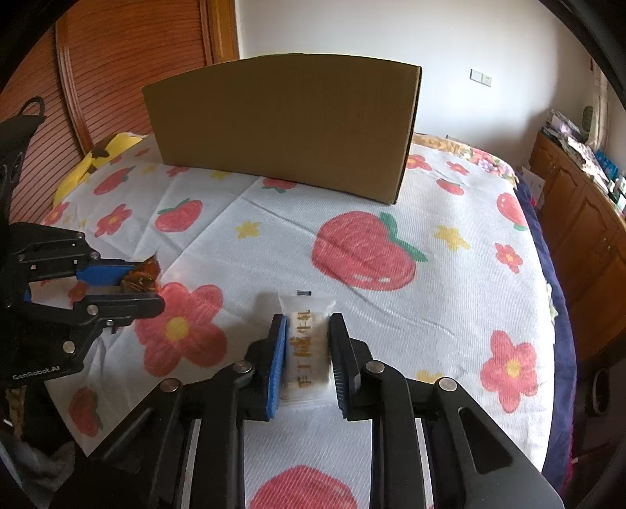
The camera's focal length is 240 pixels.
Distance of the surface at (329,337) relative to the surface at (289,121)? 167 millimeters.
Assess if the surface at (511,234) is at a larger distance from the camera than the surface at (388,111). Write 1 for yes and 0 for no. 1
The surface at (263,225) further away than the surface at (329,337)? Write 1 for yes and 0 for no. 1
What's the range from the camera to the surface at (511,236)? 178 millimeters.
Say the depth of the surface at (351,75). 130 millimeters.
what's the real distance the surface at (388,111) to the surface at (511,236) 175 millimeters.
